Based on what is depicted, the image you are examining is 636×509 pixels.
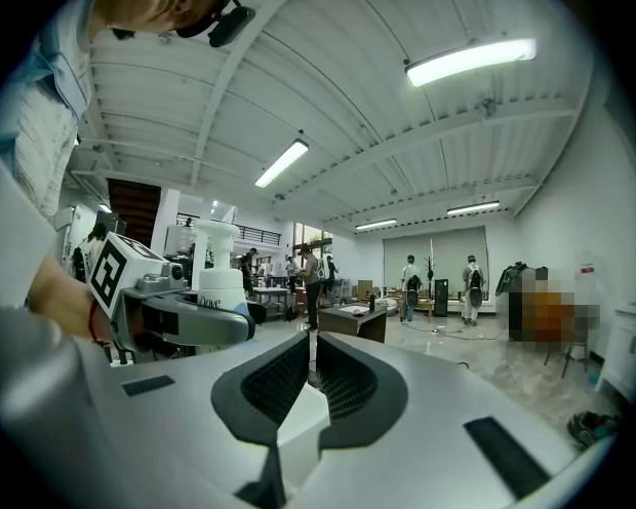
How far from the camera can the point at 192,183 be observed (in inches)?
88.41

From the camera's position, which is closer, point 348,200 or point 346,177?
point 346,177

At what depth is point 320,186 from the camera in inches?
104.10

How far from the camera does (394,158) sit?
207.2 cm

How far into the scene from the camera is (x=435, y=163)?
1.99 metres

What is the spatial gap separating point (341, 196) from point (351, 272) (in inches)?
121.17

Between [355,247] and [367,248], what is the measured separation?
47.3cm

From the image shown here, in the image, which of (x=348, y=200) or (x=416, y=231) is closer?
(x=348, y=200)

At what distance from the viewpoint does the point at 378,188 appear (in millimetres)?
2943

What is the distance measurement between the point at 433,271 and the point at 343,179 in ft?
12.89

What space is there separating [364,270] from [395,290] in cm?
126.0

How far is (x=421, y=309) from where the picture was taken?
164.58 inches

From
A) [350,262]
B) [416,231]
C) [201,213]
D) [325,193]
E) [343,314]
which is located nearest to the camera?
[343,314]

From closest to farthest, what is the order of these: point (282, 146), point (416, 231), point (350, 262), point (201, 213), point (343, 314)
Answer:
point (343, 314), point (282, 146), point (201, 213), point (416, 231), point (350, 262)

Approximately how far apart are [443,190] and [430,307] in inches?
116.03

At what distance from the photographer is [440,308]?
141.64 inches

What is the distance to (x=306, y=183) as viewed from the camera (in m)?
2.84

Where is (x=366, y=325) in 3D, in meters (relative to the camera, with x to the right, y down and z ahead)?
(0.658, 0.955, 1.927)

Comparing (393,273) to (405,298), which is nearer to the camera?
(405,298)

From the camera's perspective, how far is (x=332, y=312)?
4.983ft

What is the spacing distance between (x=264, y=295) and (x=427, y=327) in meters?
3.70

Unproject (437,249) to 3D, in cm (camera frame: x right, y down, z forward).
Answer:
(369.0, -14.6, 413.5)

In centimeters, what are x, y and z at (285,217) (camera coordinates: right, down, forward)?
(-85.5, -99.5, 398.6)
